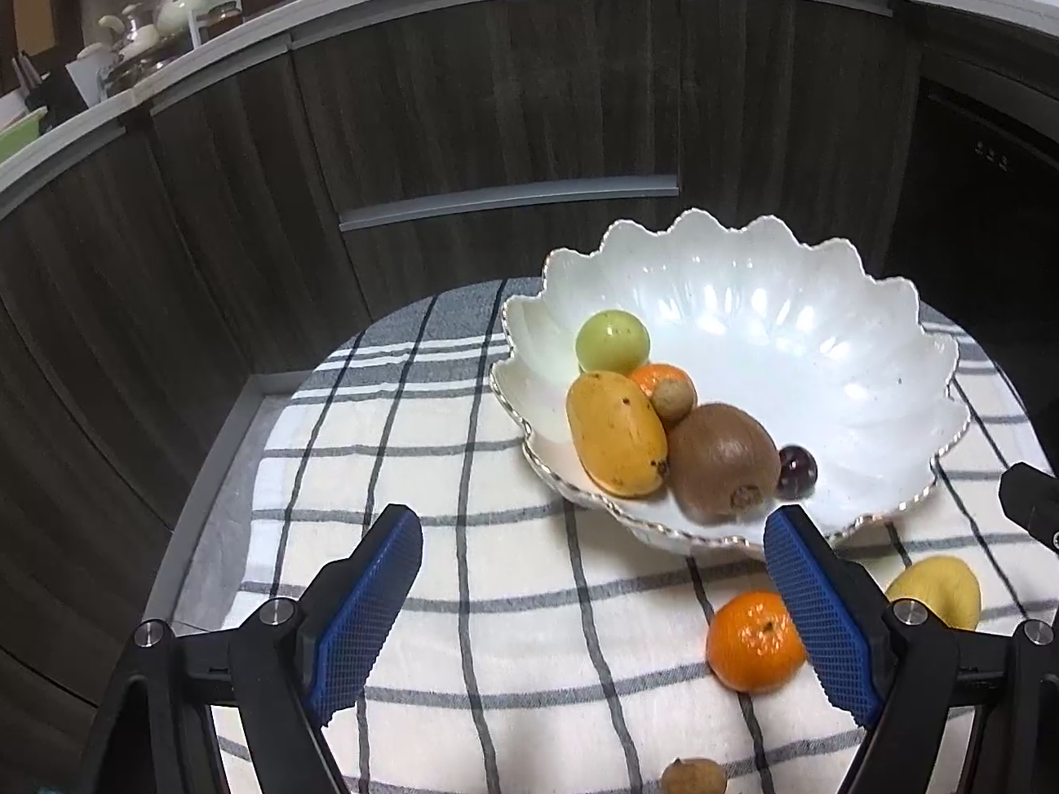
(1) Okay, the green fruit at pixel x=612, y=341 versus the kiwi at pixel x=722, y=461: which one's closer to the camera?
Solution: The kiwi
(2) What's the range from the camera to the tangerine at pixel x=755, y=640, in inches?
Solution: 7.2 in
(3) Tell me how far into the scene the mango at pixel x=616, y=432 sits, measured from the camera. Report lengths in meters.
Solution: 0.249 m
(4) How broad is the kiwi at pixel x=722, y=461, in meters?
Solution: 0.057 m
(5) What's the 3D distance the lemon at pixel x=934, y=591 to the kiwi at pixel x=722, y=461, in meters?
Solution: 0.122 m
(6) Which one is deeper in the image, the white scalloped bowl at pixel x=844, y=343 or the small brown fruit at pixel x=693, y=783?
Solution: The white scalloped bowl
